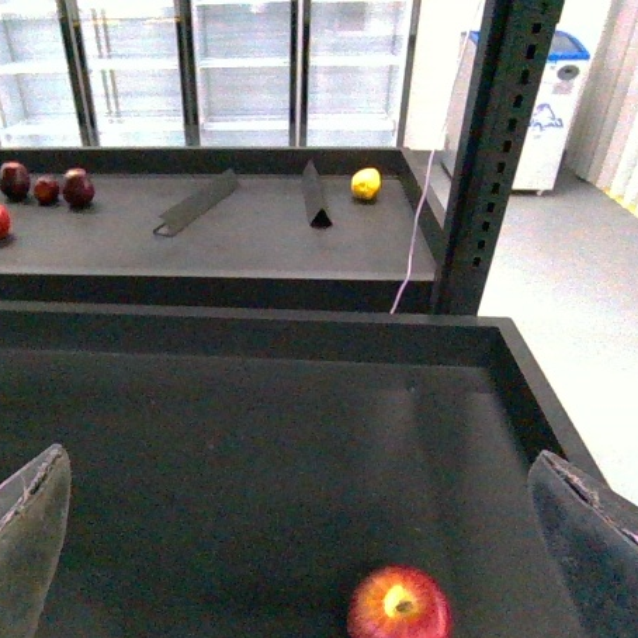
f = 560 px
1. I need the offset from my fingertips to the apple at pixel 398,619 along my own left/right, up/down and forward/back axes. Use metres.
0.100m right, 0.318m down and 0.183m forward.
